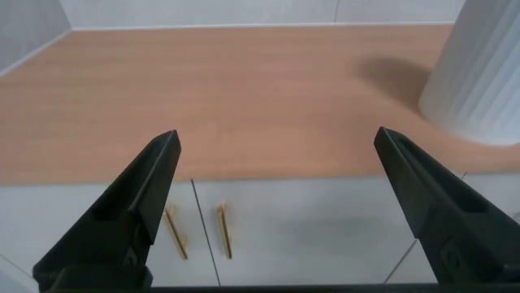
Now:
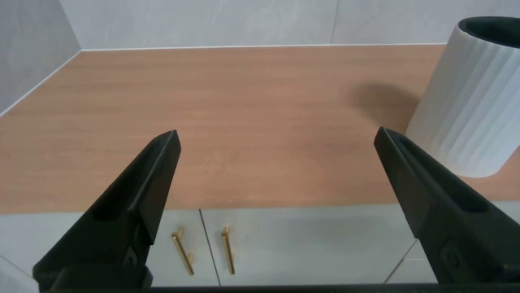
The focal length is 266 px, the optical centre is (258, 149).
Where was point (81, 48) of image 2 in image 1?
[72, 26]
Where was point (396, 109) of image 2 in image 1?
[406, 81]
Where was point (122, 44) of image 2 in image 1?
[114, 23]
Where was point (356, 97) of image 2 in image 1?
[362, 70]
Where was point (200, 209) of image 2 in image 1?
[192, 179]
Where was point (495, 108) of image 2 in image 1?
out of view
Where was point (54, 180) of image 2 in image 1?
[31, 150]
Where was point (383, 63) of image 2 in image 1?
[389, 40]
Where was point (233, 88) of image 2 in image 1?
[231, 62]
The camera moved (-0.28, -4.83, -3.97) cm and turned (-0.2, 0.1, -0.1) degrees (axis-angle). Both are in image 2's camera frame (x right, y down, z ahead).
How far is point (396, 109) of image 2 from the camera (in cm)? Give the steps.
In image 1: (406, 81)
Lens distortion: small
Without the rotation = (406, 81) rotated by (0.2, -0.1, 0.1) degrees = (406, 80)
Parallax in y = 80 - 109 = -29 px
Pixels from centre = 80 - 149 = -69 px
Depth = (focal length × move down - pixels from centre × move ahead) / parallax = (266 × (-4.83) - (-69) × (-3.97)) / (-29) = (-1284.78 - 273.93) / (-29) = -1558.71 / (-29) = 53.7 cm
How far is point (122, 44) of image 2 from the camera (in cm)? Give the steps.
In image 1: (114, 23)
Lens distortion: small
Without the rotation = (114, 23) rotated by (0.2, -0.1, 0.1) degrees = (113, 21)
Parallax in y = 21 - 44 = -23 px
Pixels from centre = 21 - 149 = -128 px
Depth = (focal length × move down - pixels from centre × move ahead) / parallax = (266 × (-4.83) - (-128) × (-3.97)) / (-23) = (-1284.78 - 508.16) / (-23) = -1792.94 / (-23) = 78.0 cm
